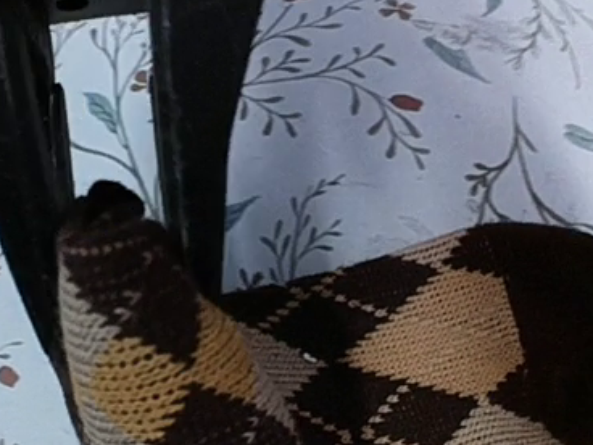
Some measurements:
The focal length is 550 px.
1. Of the two, the socks @ (226, 423) and the point at (445, 407), which one is farther back? Return JSON.
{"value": "point at (445, 407)"}
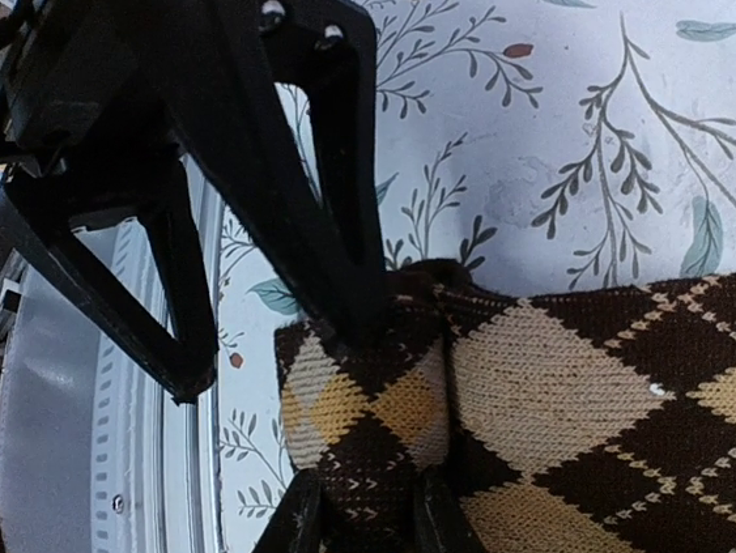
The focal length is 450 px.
2. Of the two, the point at (327, 426) and the point at (445, 17), which one is farther back? Return JSON.
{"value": "point at (445, 17)"}
